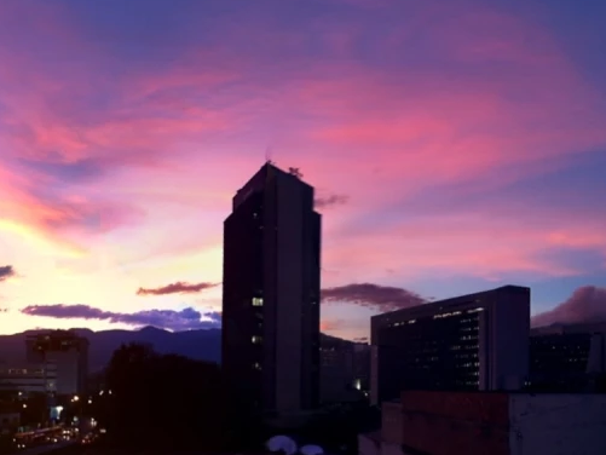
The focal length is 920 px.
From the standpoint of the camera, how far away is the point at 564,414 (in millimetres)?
22007

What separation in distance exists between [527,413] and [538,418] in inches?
13.2

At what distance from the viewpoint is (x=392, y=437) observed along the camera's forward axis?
39737 millimetres

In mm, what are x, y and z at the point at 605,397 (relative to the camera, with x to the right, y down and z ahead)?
(7374, 4153, 22148)

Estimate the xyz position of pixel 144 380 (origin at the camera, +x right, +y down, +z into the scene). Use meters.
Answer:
(-11.60, 11.27, 68.23)

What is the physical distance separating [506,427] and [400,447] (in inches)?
613

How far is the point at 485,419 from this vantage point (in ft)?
77.4

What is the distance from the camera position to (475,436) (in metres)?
24.4

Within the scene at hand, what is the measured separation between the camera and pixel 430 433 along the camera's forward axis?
31095mm

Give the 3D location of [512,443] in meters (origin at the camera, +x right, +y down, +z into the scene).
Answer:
(4.99, 5.16, 21.75)

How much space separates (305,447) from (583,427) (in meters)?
39.9

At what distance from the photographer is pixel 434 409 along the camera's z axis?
3028 centimetres

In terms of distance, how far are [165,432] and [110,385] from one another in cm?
650

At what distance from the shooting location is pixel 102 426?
71.7m

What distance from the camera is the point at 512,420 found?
21.8 meters

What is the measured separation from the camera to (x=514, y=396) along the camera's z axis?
21.8 metres

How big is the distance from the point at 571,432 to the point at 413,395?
13.5 m
